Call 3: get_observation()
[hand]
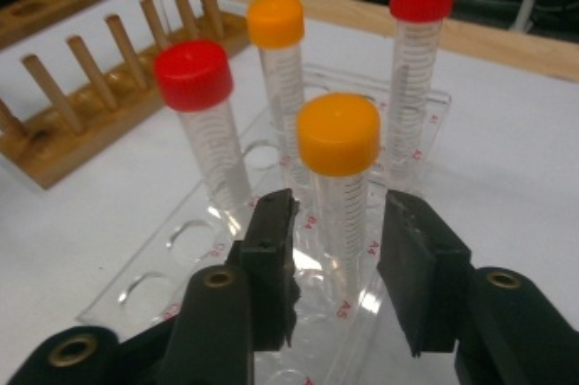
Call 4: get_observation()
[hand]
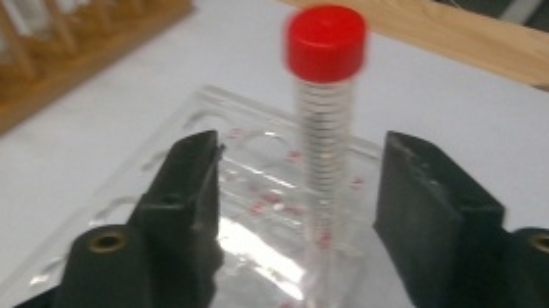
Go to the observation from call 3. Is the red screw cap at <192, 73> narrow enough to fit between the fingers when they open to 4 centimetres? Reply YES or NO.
YES
